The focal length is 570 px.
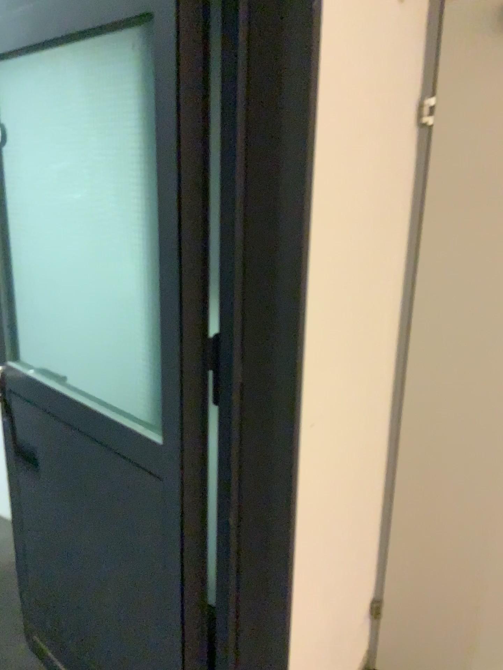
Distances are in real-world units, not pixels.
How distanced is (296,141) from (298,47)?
0.44 feet

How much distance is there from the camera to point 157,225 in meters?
1.05

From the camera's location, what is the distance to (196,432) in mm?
1140

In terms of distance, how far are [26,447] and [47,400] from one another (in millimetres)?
270

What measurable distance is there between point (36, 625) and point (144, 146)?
5.29 feet

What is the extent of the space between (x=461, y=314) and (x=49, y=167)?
1.09 meters

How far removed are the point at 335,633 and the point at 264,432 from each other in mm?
930

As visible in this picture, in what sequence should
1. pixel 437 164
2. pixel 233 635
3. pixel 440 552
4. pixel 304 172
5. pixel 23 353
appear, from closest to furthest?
pixel 304 172, pixel 233 635, pixel 437 164, pixel 23 353, pixel 440 552

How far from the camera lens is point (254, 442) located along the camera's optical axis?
1.05m

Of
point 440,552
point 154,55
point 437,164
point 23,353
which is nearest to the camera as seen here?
point 154,55

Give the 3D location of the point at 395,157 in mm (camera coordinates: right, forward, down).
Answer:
(345, 1343, -405)

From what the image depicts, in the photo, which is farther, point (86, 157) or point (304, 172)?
point (86, 157)

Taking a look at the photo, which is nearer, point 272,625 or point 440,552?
point 272,625

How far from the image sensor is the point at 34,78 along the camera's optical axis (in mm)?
1278

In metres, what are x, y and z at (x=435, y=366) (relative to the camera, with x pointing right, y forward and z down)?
(0.51, 1.57, 0.11)

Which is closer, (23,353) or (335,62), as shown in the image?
(335,62)

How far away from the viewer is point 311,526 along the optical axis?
4.12 ft

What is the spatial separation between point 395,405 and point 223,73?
1.09m

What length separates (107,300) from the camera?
1.23 metres

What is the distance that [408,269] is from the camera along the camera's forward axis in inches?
60.9

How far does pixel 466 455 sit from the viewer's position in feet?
5.17

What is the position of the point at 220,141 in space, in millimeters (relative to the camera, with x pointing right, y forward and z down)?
(-51, 949, -313)

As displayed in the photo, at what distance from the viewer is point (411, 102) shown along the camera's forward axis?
4.49 ft
